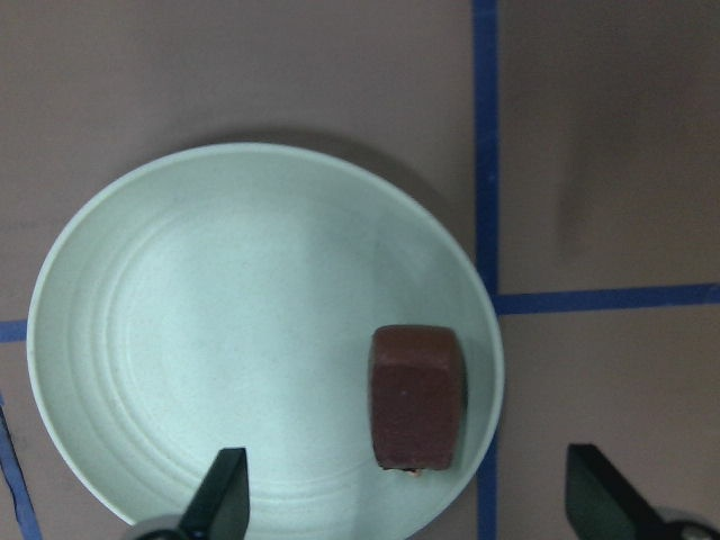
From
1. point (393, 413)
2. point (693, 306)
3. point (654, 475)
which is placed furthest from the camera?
point (654, 475)

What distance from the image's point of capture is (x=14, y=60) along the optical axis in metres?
0.21

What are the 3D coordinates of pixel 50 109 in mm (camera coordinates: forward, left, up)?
(214, 130, 66)

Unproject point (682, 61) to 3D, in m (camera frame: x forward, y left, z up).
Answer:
(0.204, -0.125, 0.082)

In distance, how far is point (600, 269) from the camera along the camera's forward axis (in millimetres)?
228

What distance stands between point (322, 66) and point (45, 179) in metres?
0.13

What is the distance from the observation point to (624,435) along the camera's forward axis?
9.91 inches

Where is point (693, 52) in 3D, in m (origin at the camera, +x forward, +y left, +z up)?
(0.203, -0.129, 0.085)

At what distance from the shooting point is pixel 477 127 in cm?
21.3

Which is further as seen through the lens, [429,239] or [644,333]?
[644,333]

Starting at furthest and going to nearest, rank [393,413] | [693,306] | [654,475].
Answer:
[654,475] → [693,306] → [393,413]

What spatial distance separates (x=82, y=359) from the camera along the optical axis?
0.23m

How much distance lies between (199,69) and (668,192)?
0.20m

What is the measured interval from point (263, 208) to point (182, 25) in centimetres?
7.8

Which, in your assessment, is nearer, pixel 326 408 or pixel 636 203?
pixel 636 203

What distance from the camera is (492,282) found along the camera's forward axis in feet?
0.76

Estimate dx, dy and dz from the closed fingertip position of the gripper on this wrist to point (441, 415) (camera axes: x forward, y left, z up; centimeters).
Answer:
(3.8, -1.7, 0.3)

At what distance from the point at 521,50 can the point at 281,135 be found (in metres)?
0.10

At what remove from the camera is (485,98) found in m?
0.21

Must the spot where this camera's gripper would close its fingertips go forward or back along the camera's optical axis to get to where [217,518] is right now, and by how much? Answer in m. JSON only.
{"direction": "back", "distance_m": 0.044}

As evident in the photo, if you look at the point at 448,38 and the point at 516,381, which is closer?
the point at 448,38

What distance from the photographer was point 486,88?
0.21 m

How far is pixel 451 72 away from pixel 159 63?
0.12m

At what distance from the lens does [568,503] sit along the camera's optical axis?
5.69 inches

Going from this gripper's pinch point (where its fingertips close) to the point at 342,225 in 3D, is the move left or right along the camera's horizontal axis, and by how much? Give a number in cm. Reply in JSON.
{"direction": "left", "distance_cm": 2.1}

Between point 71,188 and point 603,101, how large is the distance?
0.23m

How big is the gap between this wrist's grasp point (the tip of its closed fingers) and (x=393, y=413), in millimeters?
40
